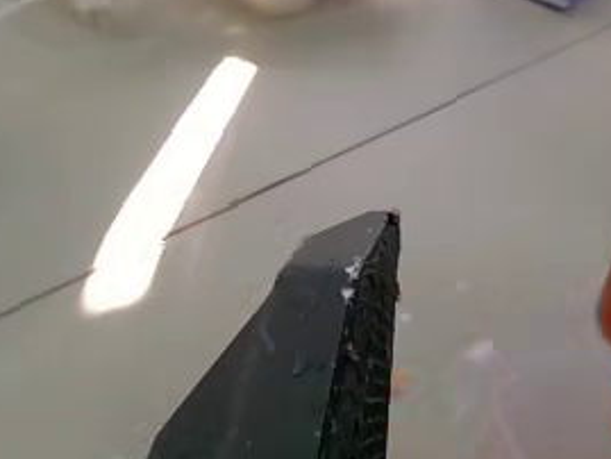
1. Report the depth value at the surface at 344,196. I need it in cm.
Approx. 44.3 cm.
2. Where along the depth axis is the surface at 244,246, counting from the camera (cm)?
Approx. 40.4 cm.
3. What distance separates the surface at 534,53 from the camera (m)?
Approx. 0.597 m.
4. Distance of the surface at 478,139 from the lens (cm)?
Approx. 50.0 cm.
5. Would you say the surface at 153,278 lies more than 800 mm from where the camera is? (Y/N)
N.
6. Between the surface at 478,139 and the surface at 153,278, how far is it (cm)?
Approx. 21.0 cm.
